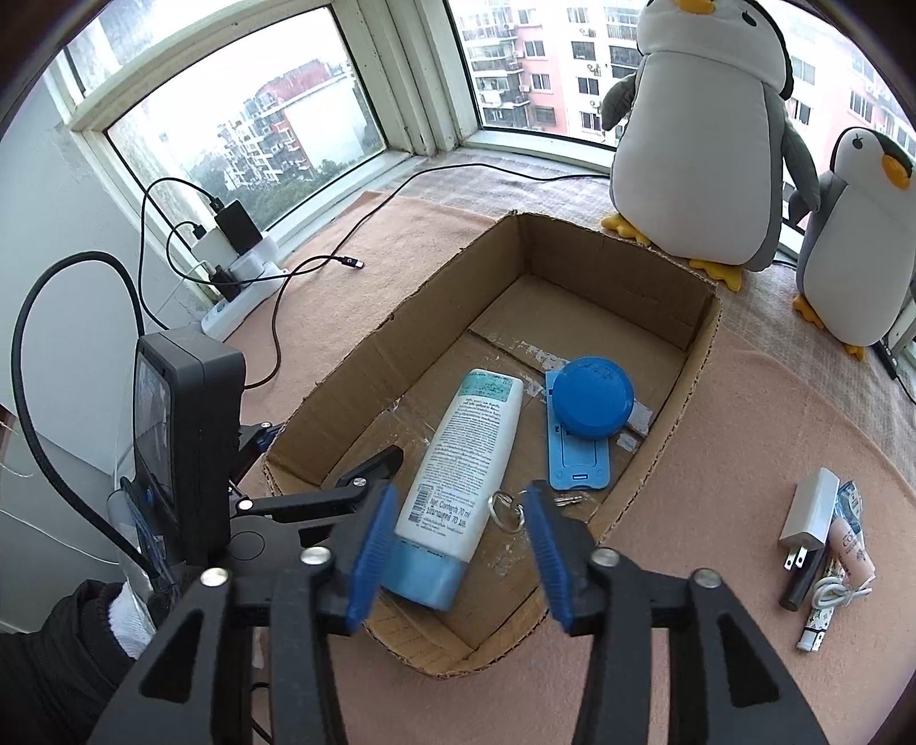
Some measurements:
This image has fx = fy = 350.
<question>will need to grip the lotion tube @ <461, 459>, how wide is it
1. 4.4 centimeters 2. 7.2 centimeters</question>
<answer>1.</answer>
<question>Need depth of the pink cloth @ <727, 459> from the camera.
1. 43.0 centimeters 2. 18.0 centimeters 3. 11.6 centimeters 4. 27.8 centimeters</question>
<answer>2.</answer>
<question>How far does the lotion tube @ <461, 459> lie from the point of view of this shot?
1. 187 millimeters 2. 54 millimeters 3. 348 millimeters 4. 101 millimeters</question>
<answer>1.</answer>
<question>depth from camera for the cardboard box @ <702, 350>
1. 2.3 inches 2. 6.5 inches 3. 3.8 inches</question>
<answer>2.</answer>
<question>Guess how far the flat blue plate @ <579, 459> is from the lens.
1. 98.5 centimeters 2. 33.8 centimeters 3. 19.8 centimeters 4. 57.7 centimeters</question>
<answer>3.</answer>
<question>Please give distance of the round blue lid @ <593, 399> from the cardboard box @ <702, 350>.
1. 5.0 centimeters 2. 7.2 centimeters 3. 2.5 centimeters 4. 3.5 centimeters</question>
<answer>2.</answer>
